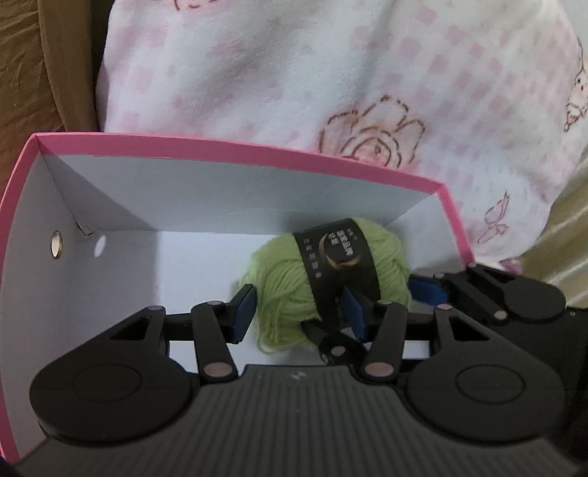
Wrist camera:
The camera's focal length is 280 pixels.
depth of point [428, 127] (mm) ... 188
depth of the open pink-rimmed box at [257, 150] (mm) ... 137
depth of point [206, 26] (mm) ... 108
depth of the green yarn ball at [282, 290] (mm) ... 136
depth of point [144, 126] (mm) ... 140
depth of point [146, 288] (mm) ... 179
measured depth of point [218, 128] (mm) ... 155
